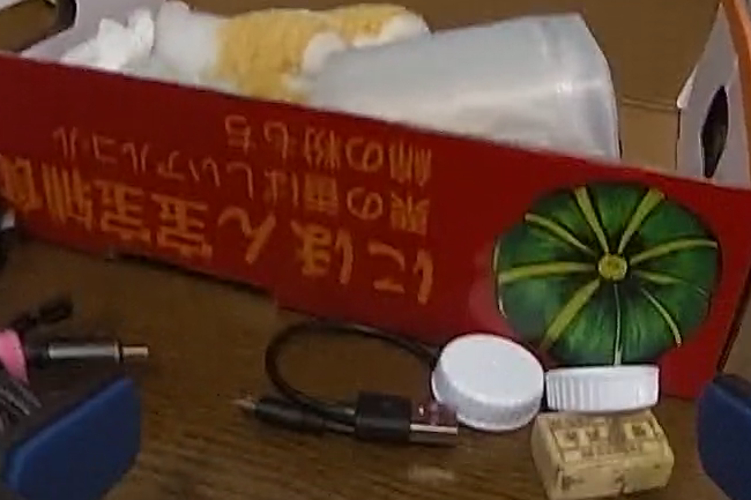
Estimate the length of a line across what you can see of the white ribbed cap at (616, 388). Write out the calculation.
Actual size ≈ 2.9 cm
Opposite edges: (545, 392), (658, 387)
Apparent size = √((658 - 545)² + (392 - 387)²) = 113 px
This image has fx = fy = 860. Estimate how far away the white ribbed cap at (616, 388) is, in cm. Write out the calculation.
Distance = focal length × actual size / apparent size = 860 × 2.9 / 113 = 22.1 cm
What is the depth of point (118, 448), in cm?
11.9
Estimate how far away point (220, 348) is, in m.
0.24
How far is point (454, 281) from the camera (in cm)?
23.2
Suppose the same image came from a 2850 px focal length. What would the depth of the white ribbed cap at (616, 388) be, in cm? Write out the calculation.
Distance = focal length × actual size / apparent size = 2850 × 2.9 / 113 = 73.1 cm
